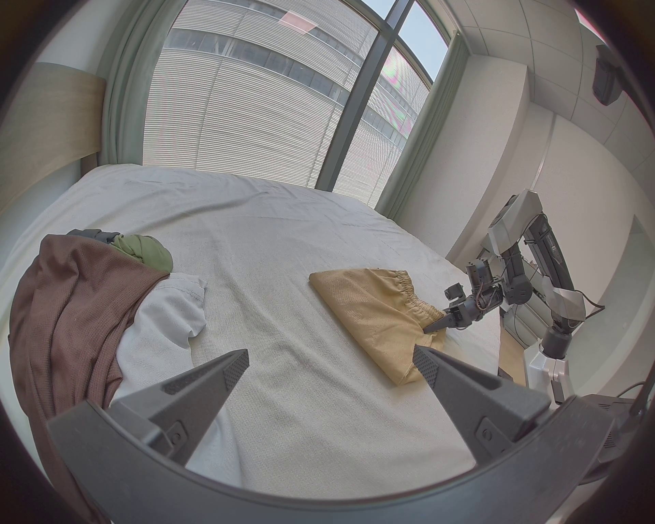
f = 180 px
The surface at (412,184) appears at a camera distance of 1.814 m.
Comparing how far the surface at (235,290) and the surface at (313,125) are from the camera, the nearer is the surface at (235,290).
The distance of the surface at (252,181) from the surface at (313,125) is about 0.709 m.
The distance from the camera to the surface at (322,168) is 1.404 m.
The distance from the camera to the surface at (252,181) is 0.885 m.
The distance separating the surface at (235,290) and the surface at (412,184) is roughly 2.132 m.
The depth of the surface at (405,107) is 1.313 m.
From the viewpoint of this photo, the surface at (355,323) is 0.279 m away.
